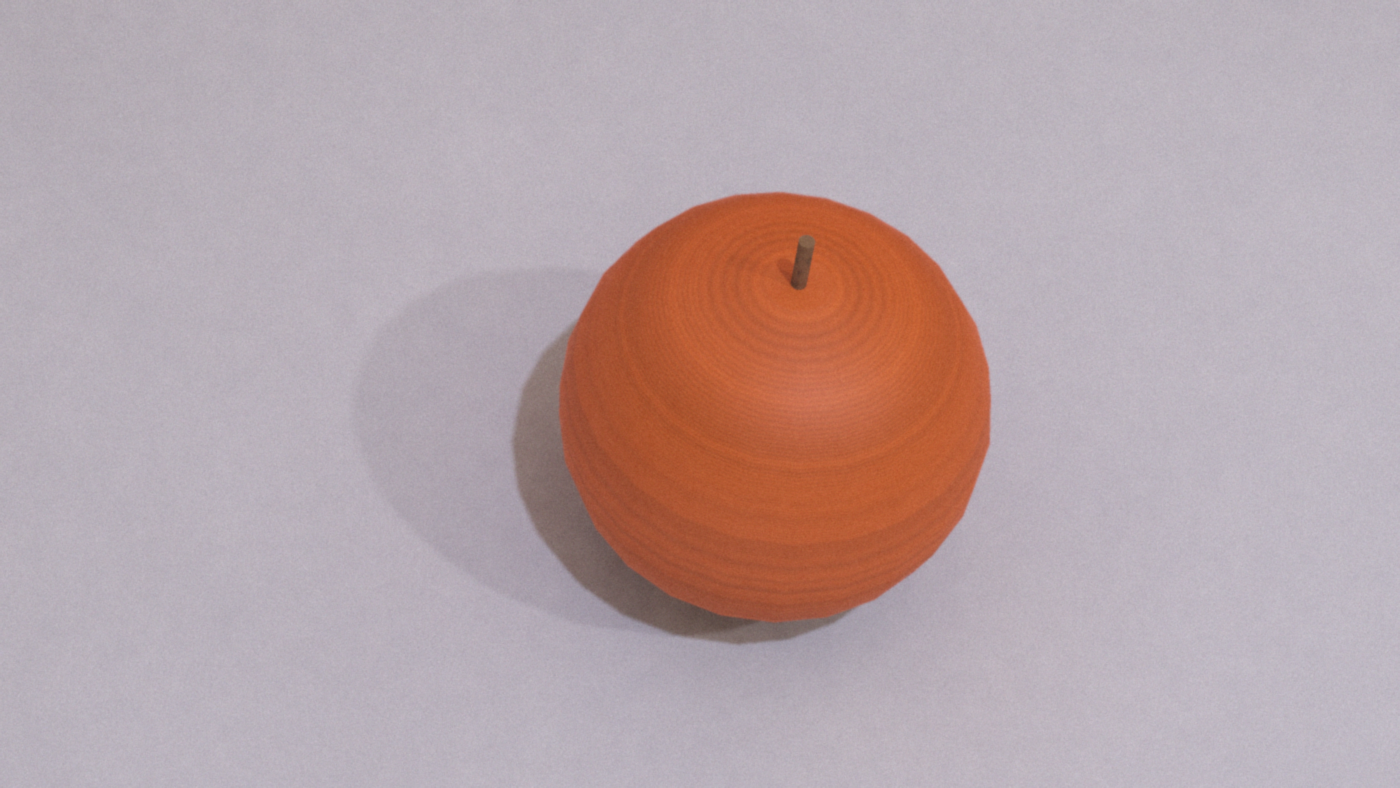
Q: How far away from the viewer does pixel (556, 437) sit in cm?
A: Around 33.3 cm.
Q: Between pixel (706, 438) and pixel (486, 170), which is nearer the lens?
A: Pixel (706, 438).
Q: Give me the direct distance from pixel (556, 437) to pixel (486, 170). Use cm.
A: Around 6.8 cm.
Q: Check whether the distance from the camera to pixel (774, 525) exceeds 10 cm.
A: Yes.
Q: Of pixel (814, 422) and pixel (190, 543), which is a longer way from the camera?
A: Pixel (190, 543).
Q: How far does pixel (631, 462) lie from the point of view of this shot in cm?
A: Around 27.3 cm.
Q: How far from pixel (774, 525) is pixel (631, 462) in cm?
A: Around 2.4 cm.
